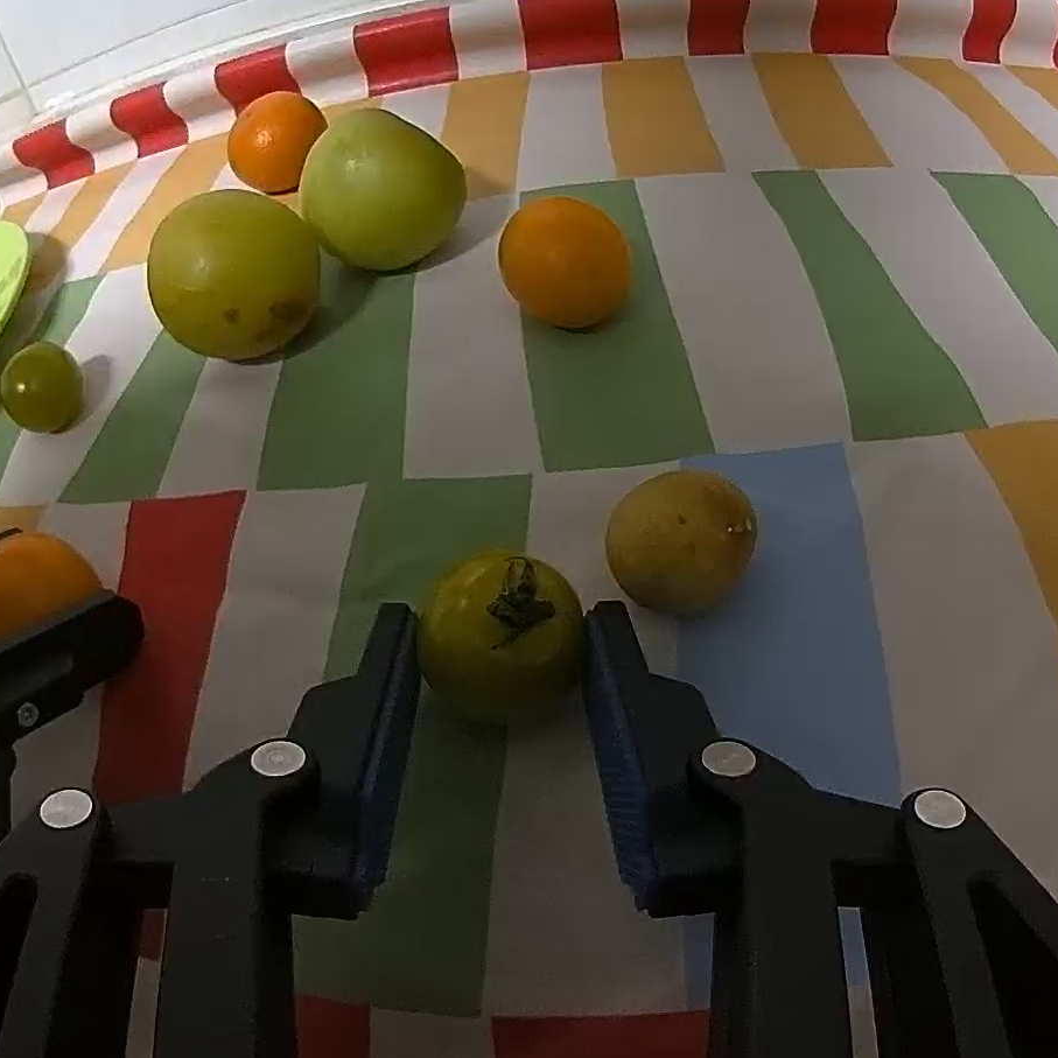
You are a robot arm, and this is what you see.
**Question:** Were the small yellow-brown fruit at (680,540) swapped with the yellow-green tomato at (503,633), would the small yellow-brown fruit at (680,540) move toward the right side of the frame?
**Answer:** No

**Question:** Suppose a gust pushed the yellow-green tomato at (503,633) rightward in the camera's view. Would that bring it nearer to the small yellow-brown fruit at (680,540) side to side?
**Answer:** Yes

